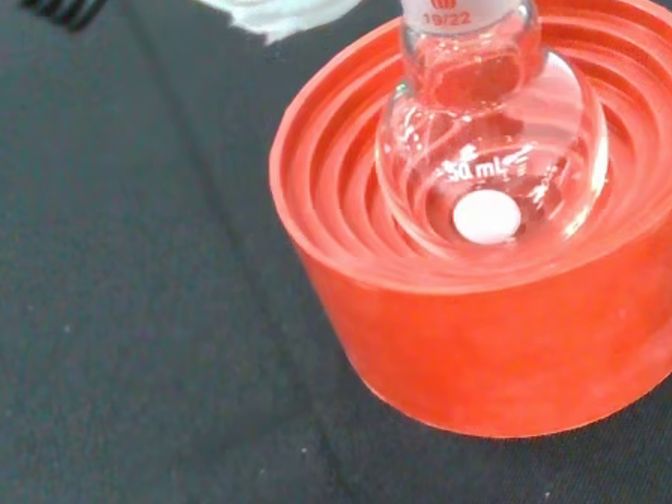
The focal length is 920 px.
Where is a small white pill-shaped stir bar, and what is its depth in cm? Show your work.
Position in the image: (483, 218)
Edges: (453, 217), (520, 217)
Apparent size = 520 − 453 = 67 px
Real size ≈ 1.3 cm
Depth = focal length × real size ÷ apparent size = 920 × 1.3 ÷ 67 = 17.9 cm
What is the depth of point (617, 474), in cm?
18.8
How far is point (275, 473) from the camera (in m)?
0.207
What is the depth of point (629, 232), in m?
0.162
